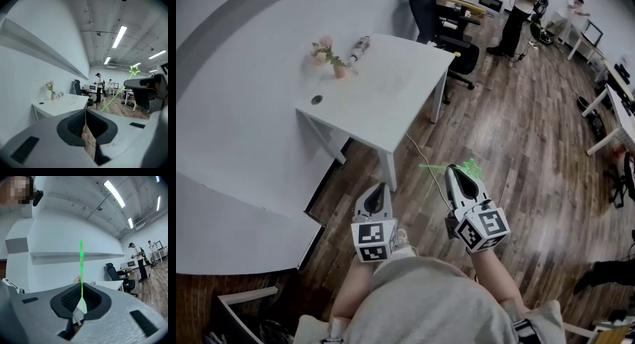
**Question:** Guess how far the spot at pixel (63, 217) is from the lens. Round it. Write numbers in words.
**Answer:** One hundred sixteen centimetres

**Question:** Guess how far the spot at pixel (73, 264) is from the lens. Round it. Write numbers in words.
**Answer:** One hundred two centimetres

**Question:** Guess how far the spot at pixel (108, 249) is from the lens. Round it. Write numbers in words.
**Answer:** One hundred eighty-three centimetres

